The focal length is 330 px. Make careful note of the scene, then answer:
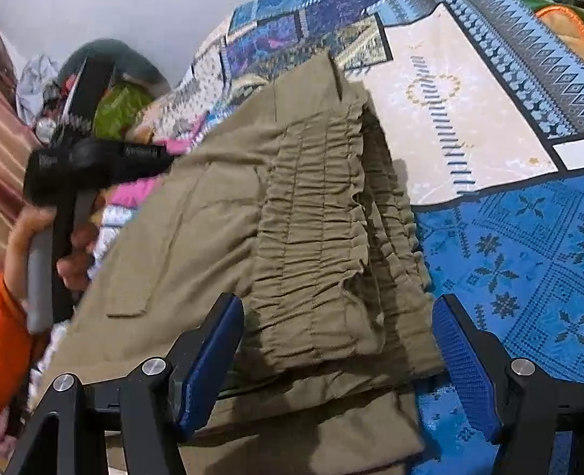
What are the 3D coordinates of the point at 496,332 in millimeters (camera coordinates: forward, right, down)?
(125, 90, 44)

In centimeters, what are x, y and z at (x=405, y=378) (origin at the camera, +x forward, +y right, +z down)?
(11.5, 4.2, 5.5)

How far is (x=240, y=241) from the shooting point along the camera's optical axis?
0.148 m

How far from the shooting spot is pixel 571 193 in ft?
0.467

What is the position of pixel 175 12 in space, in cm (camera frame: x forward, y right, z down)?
(131.3, -62.4, -108.9)

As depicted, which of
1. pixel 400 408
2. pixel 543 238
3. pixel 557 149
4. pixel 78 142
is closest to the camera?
pixel 400 408

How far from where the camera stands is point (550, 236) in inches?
5.37

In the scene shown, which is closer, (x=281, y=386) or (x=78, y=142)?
(x=281, y=386)

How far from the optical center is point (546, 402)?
0.168 ft

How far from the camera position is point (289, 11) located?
62.5 cm

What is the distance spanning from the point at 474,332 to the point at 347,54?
377mm

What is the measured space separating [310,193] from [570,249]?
13.7cm

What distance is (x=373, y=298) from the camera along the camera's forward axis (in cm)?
12.0

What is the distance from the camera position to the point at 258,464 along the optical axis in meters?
0.108

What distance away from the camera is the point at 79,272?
8.61 inches

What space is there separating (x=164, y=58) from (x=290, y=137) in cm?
176.5

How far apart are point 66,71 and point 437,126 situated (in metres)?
1.913

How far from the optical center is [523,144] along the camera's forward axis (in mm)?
180

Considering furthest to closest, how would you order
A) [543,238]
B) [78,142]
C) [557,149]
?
[78,142]
[557,149]
[543,238]

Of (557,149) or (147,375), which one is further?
(557,149)

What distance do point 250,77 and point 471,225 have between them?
1.109 feet

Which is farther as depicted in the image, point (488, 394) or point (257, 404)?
point (257, 404)

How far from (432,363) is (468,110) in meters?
0.209
